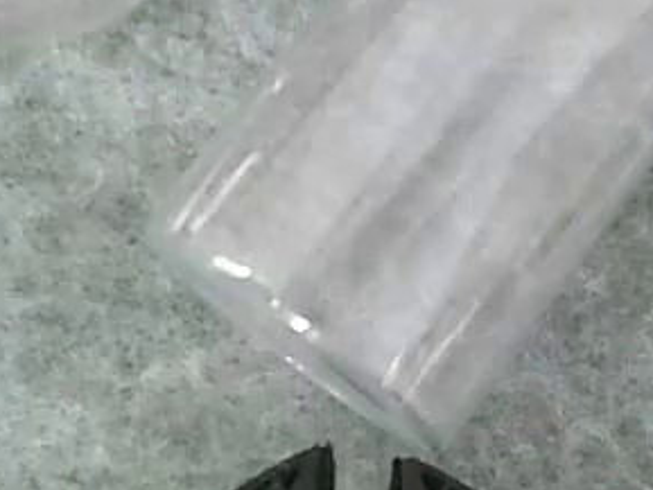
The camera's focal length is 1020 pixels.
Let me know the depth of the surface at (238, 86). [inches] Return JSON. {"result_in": 5.5}
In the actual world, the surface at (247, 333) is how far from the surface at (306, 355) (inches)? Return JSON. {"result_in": 0.3}
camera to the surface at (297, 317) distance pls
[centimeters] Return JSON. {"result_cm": 13.5}
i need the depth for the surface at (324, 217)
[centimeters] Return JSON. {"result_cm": 13.7}
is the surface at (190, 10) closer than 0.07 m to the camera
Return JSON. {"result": false}
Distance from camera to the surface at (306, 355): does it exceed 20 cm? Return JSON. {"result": false}
